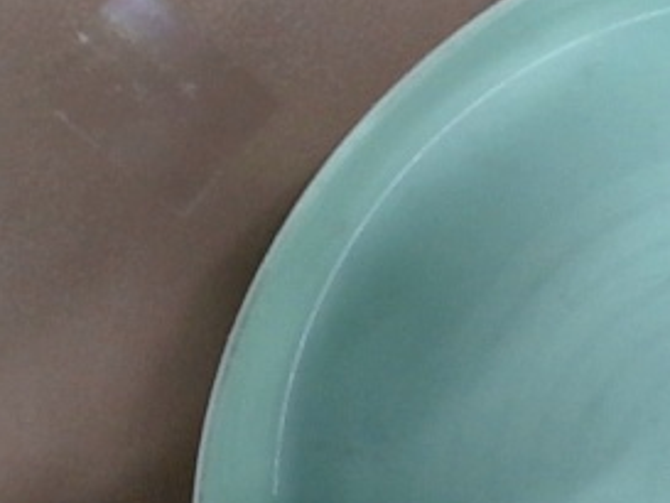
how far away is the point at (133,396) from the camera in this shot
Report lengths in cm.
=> 15.0 cm or so.
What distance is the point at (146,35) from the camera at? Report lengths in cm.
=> About 13.9 cm.
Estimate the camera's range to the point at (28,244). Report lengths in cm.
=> Looks like 14.3 cm.
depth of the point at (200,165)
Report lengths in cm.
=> Depth: 14.4 cm.
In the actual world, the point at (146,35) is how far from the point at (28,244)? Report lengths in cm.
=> roughly 3.6 cm
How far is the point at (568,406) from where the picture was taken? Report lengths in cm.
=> About 14.8 cm from the camera.
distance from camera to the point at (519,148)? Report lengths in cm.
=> Roughly 13.8 cm.
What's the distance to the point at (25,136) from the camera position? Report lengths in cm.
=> The camera is 13.9 cm from the point at (25,136).
